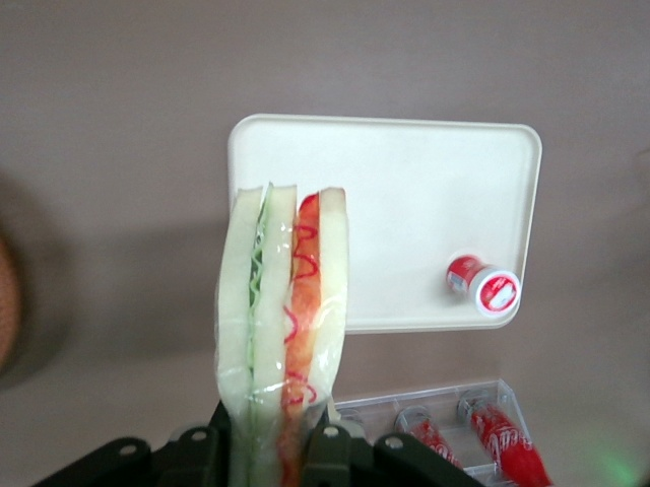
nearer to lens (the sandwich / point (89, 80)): The sandwich.
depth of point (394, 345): 53 centimetres.
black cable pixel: Not in view.
